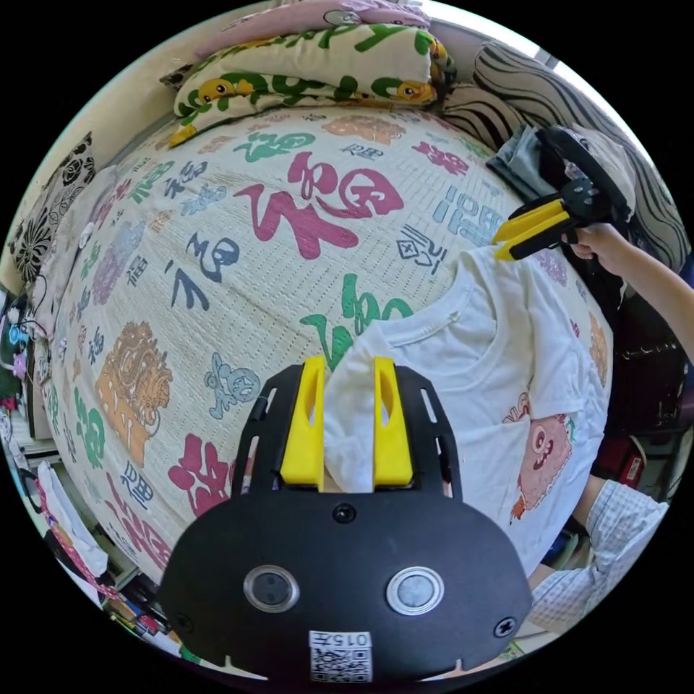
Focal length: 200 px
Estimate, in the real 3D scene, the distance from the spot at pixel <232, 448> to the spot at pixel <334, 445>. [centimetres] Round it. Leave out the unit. 13
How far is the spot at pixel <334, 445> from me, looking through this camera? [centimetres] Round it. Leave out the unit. 22
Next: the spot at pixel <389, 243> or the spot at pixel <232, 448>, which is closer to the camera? spot at pixel <232, 448>
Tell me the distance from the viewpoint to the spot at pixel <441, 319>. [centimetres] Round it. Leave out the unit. 25
